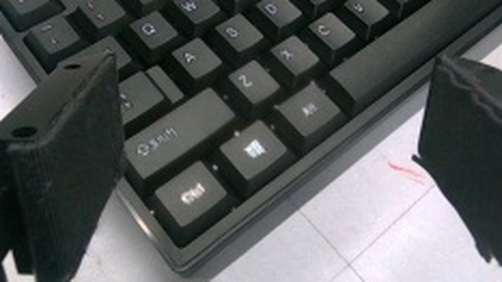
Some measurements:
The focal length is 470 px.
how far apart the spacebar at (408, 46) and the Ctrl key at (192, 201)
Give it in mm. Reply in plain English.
Just about 99 millimeters.

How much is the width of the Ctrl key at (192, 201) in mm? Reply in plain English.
Something like 20 millimeters.

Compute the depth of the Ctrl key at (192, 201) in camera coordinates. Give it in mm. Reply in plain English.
Somewhere near 135 millimeters.

